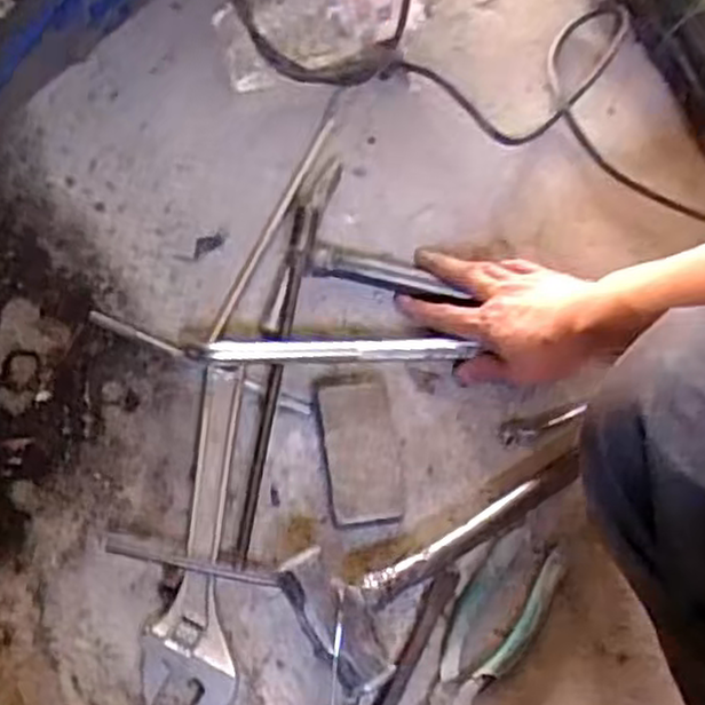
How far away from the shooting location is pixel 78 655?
0.600m

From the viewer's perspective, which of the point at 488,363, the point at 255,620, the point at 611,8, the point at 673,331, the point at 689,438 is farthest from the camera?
the point at 611,8

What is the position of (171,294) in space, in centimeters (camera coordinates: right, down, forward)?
(-15.1, -4.1, 72.7)

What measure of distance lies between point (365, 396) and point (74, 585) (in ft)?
0.876

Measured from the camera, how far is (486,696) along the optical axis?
2.000 feet

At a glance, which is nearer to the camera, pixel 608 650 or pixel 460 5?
pixel 608 650

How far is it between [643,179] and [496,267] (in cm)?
16.8

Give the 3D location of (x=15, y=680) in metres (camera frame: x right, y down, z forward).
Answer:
(-0.253, 0.245, 0.589)

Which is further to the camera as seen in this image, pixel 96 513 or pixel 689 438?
pixel 96 513

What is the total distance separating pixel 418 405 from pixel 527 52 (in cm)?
33.8

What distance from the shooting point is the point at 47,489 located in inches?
25.68

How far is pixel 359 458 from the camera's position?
655mm

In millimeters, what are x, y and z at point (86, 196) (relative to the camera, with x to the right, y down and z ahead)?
(-232, -126, 779)

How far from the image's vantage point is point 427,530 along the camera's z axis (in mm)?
657

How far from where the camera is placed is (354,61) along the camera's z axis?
797mm

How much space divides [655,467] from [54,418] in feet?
1.546

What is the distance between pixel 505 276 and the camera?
27.24 inches

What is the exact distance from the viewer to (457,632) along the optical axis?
0.608 meters

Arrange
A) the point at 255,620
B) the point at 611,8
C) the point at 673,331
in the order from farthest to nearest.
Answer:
the point at 611,8 → the point at 255,620 → the point at 673,331

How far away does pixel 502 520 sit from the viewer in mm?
635

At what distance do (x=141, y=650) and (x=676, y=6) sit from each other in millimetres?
676

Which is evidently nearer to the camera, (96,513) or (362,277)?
(96,513)

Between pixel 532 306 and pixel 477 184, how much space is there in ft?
0.562
